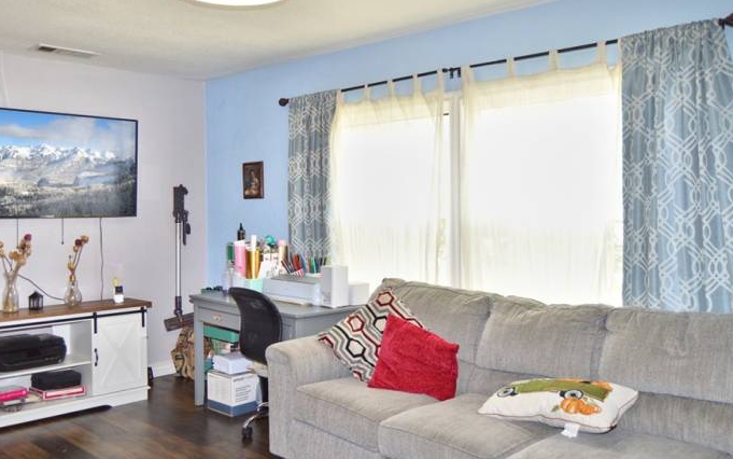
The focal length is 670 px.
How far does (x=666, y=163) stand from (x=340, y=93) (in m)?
2.20

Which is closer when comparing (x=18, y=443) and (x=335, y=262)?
(x=18, y=443)

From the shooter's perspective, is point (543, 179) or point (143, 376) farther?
point (143, 376)

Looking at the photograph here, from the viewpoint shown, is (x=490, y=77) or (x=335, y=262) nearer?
(x=490, y=77)

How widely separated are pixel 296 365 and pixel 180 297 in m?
2.45

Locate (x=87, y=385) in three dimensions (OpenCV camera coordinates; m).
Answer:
(-1.91, 1.06, 4.50)

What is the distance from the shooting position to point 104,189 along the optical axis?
5058mm

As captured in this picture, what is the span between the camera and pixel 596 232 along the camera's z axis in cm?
339

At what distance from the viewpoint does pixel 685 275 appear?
3053 mm

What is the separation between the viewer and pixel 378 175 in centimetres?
435

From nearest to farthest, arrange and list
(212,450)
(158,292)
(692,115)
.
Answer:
1. (692,115)
2. (212,450)
3. (158,292)

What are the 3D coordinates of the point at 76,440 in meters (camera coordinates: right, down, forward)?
(-1.71, 1.24, 3.88)

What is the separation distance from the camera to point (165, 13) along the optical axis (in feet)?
12.2

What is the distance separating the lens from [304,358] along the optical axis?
337cm

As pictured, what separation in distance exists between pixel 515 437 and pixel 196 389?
2683 millimetres

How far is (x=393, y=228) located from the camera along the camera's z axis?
168 inches

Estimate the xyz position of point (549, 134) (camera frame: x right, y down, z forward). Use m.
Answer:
(0.96, -0.50, 3.54)

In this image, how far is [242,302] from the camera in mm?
4011

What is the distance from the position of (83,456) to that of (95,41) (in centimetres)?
257

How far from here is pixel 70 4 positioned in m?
3.53

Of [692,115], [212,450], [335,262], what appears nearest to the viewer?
[692,115]

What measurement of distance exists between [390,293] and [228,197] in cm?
242

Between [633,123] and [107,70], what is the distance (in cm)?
387
